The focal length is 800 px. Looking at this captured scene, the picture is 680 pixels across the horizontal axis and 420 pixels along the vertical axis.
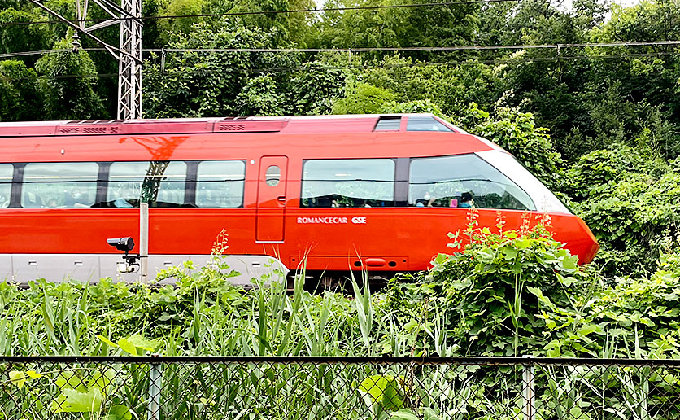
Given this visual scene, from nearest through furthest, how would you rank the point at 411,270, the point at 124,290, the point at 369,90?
the point at 124,290 → the point at 411,270 → the point at 369,90

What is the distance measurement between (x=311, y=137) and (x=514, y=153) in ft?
23.8

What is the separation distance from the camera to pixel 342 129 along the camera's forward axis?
35.8 ft

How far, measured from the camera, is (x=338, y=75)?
23173 millimetres

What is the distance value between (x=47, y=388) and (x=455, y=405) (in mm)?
2138

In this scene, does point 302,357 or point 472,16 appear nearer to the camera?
point 302,357

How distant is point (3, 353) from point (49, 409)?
24.5 inches

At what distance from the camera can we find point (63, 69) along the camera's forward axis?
22.8m

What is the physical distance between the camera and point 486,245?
6157 millimetres

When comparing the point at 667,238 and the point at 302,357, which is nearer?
the point at 302,357

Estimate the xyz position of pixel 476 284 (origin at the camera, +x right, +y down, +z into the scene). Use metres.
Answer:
(0.99, 0.54, 5.80)

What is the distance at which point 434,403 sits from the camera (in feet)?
13.2

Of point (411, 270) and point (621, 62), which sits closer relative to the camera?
point (411, 270)

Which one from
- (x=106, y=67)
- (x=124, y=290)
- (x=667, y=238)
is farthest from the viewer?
(x=106, y=67)

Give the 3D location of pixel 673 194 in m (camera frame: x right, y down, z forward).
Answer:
(6.05, -0.29, 14.37)

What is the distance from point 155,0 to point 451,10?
9.43 m

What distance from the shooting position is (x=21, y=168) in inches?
465

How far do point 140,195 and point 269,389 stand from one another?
7742 mm

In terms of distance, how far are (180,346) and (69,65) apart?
1981cm

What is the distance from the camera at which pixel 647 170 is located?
17.5 meters

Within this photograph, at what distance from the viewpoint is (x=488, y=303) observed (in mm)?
5744

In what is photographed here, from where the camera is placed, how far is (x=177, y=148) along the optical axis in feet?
37.5

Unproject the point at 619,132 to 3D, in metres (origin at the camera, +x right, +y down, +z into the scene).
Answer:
(7.10, -1.97, 20.27)
